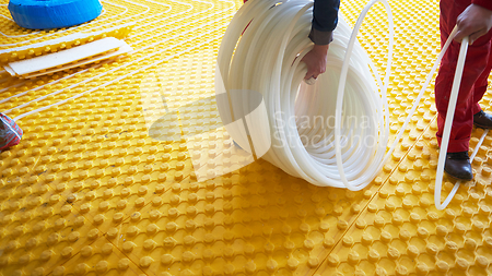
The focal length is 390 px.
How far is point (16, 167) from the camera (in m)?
1.54
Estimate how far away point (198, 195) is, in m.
1.40
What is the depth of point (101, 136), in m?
1.67
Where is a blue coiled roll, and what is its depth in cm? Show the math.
Position in the image: (55, 7)
Edges: (10, 11), (100, 2)
Size in the image = √((100 − 10)² + (11 − 2)²) = 90 px
Real size ≈ 61.6 cm
Depth = focal length × real size ÷ size in the image = 390 × 61.6 ÷ 90 = 266.9 cm
